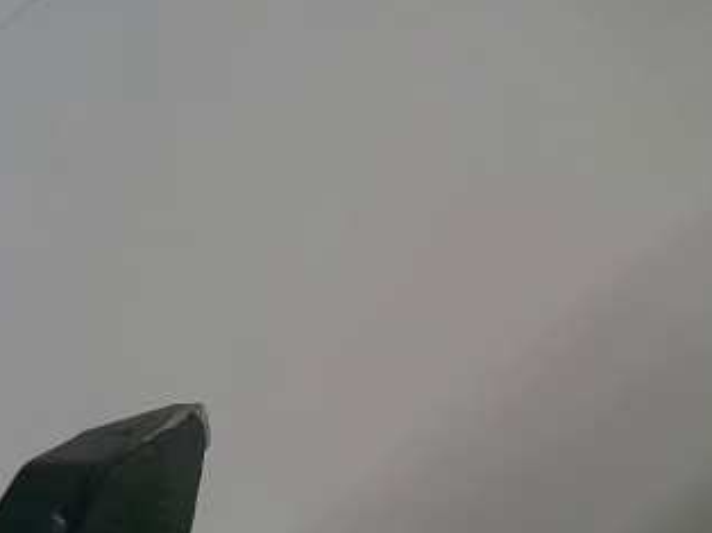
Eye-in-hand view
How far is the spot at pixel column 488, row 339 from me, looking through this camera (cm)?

17 cm.

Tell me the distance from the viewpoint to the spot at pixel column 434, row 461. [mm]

164 mm.

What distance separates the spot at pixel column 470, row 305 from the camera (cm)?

18 cm.

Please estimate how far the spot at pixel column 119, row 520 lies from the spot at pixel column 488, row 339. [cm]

11 cm.

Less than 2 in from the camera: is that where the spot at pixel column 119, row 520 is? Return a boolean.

False

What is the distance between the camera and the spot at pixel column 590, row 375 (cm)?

16 cm.

